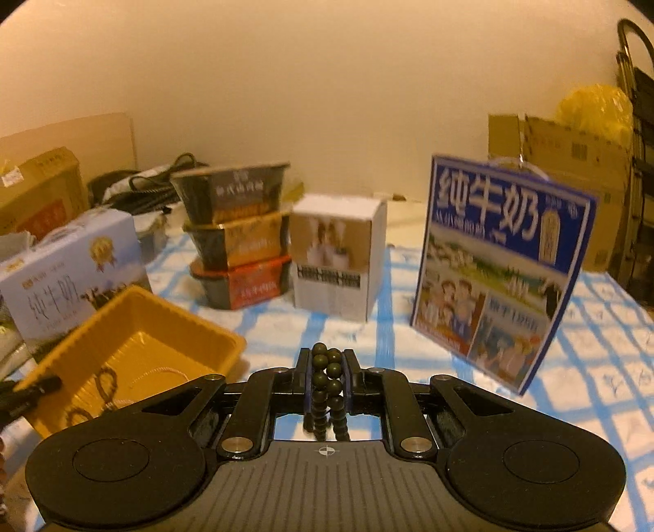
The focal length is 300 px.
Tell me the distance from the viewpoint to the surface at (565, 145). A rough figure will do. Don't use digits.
Fifty-three centimetres.

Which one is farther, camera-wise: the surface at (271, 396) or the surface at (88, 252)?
The surface at (88, 252).

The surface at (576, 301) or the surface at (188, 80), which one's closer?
The surface at (576, 301).

